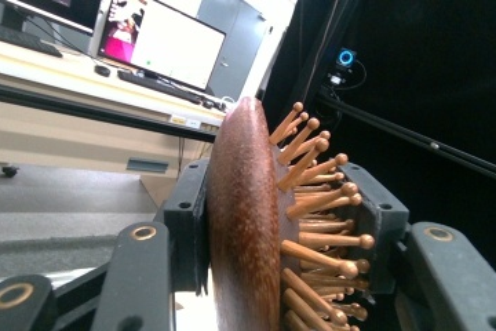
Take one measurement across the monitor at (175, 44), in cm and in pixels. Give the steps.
Actual span ≈ 60.6 cm
Opposite edges: (105, 20), (216, 59)
Apparent span = √((216 - 105)² + (59 - 20)²) = 118 px
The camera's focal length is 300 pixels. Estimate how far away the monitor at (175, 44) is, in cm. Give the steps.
Depth = focal length · actual span / apparent span = 300 · 60.6 / 118 = 154.1 cm
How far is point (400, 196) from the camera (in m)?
1.180
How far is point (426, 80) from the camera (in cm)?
112.4
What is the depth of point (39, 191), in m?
1.589
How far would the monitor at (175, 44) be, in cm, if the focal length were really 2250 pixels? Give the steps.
Depth = focal length · actual span / apparent span = 2250 · 60.6 / 118 = 1155.5 cm
